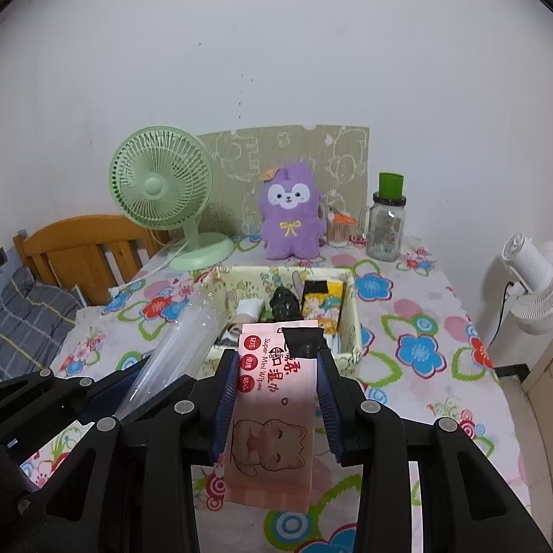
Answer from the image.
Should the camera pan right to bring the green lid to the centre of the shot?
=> yes
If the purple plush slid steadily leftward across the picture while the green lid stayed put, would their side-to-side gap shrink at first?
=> no
